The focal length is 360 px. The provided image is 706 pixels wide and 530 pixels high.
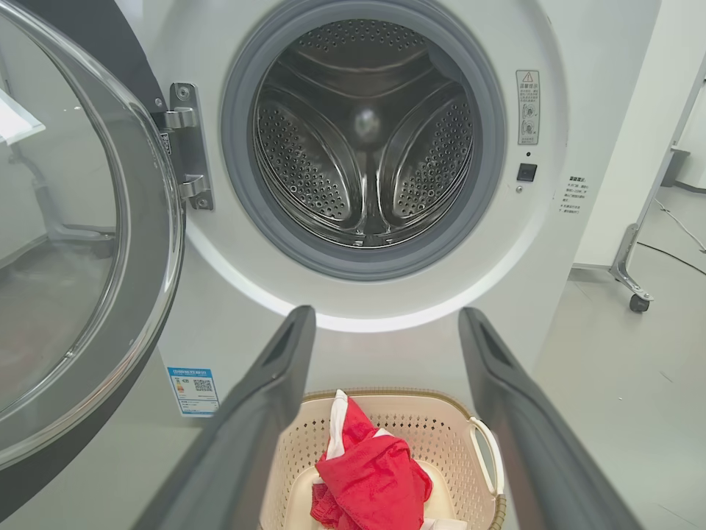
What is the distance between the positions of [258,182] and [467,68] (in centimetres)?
26.5

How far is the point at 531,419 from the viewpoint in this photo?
59mm

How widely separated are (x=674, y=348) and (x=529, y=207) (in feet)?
2.64

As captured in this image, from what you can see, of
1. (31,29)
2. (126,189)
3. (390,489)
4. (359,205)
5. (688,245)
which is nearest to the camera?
(31,29)

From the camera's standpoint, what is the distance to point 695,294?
1075 mm

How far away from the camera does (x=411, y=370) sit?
0.54 m

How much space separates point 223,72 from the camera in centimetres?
37.5

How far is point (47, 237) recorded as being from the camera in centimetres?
25.7

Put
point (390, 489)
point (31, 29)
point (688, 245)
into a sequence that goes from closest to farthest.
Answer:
point (31, 29)
point (390, 489)
point (688, 245)

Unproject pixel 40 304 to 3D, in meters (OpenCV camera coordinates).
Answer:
(-0.220, 0.028, 0.268)

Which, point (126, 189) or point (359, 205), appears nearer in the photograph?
point (126, 189)

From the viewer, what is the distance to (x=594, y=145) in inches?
14.63

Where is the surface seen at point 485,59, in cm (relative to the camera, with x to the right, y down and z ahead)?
(13.5, -21.1, 35.1)

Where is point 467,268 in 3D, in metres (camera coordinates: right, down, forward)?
(0.154, 0.006, 0.473)

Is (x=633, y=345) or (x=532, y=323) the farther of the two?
(x=633, y=345)

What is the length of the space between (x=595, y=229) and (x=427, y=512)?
3.206 ft

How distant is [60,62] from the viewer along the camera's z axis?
21.7 cm

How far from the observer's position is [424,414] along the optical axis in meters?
0.51

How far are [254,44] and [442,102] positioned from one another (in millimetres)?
382

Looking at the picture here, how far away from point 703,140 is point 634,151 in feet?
7.20

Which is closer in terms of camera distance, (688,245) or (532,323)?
(532,323)

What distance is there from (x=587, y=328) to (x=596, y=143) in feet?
2.36

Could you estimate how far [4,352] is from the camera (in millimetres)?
248
